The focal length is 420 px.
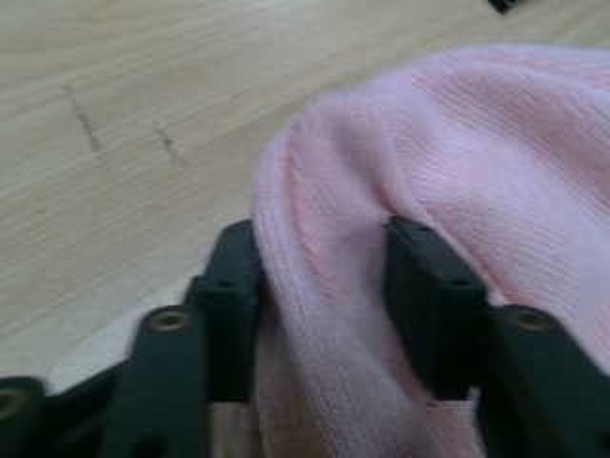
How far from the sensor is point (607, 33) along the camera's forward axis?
176mm

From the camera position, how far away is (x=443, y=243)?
9.0 cm

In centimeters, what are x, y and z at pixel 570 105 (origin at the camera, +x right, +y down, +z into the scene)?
(7.1, -3.3, 11.5)

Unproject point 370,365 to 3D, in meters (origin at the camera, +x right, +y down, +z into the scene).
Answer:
(0.013, 0.027, 0.083)

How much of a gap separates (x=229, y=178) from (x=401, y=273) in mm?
69

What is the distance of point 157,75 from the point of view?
0.145 metres

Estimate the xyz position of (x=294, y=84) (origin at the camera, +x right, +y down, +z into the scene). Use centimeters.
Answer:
(-0.4, -5.2, 15.0)

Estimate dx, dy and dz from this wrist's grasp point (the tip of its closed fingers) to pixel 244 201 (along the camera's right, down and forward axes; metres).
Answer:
(-0.023, -0.016, 0.020)

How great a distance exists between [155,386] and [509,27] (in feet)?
0.613

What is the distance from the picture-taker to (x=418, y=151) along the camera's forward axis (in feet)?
0.383

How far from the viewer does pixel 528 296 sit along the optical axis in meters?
0.105

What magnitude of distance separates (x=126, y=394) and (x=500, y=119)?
11.9cm

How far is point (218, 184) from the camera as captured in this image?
0.134 m

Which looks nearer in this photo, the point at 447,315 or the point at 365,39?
the point at 447,315

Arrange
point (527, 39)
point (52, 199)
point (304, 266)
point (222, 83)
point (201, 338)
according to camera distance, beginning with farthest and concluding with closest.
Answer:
point (527, 39) > point (222, 83) > point (52, 199) > point (304, 266) > point (201, 338)

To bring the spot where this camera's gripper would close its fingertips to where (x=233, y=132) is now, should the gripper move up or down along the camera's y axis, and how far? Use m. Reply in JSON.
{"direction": "up", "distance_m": 0.041}

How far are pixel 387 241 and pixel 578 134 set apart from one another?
0.209 feet

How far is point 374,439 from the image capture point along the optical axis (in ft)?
0.255

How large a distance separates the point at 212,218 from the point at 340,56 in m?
0.080

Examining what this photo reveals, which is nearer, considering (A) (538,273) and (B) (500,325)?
(B) (500,325)

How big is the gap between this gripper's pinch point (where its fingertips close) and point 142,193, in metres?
0.061

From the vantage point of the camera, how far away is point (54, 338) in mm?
113

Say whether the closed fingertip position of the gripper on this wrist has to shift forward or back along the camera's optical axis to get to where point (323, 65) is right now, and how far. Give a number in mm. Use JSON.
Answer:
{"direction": "forward", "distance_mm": 41}

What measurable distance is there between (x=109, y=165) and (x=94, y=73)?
0.038 meters

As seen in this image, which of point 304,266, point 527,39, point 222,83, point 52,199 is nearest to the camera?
point 304,266

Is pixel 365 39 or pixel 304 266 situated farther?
pixel 365 39

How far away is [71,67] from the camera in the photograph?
14.3 cm
